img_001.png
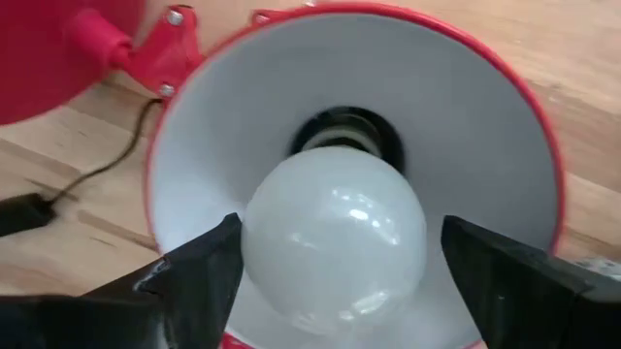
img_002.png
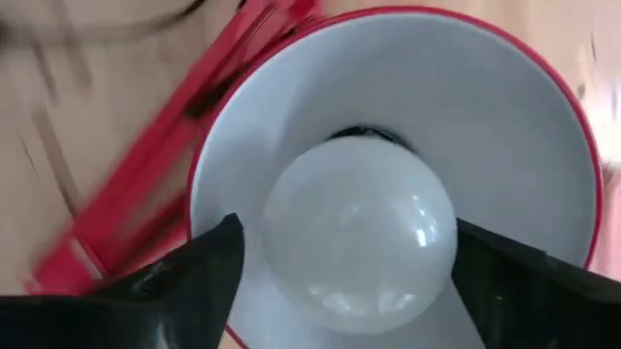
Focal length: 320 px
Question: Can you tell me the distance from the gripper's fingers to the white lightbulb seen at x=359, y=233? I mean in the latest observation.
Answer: about 24 mm

